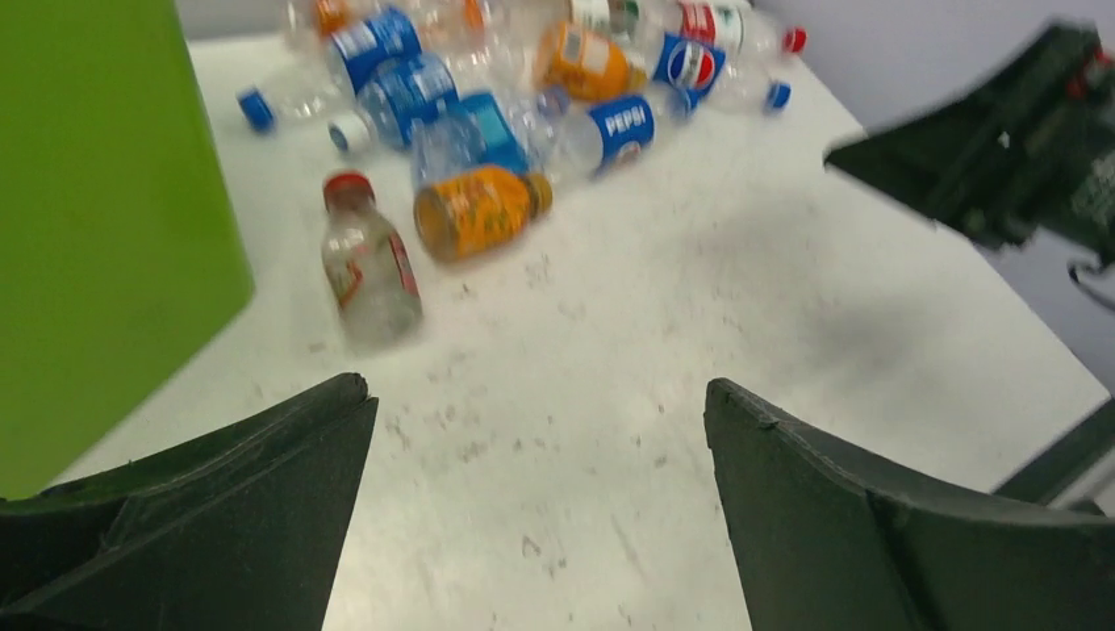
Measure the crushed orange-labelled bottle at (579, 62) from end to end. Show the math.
True span ≈ 12.3 cm
Opposite edges: (538, 50), (645, 83)
Apparent span = √((645 - 538)² + (83 - 50)²) = 112 px
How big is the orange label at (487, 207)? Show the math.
True span ≈ 6.1 cm
Opposite edges: (474, 171), (501, 242)
Apparent span = √((501 - 474)² + (242 - 171)²) = 76 px
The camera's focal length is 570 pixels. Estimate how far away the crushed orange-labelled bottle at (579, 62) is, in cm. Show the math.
Depth = focal length · true span / apparent span = 570 · 12.3 / 112 = 62.6 cm
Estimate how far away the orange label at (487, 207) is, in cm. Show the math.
Depth = focal length · true span / apparent span = 570 · 6.1 / 76 = 45.8 cm
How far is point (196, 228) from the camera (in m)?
0.331
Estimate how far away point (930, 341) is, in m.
0.574
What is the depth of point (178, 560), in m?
0.074
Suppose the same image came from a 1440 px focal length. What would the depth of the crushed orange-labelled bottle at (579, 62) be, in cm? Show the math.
Depth = focal length · true span / apparent span = 1440 · 12.3 / 112 = 158.1 cm
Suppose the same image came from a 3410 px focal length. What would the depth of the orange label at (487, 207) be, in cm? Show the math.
Depth = focal length · true span / apparent span = 3410 · 6.1 / 76 = 273.7 cm
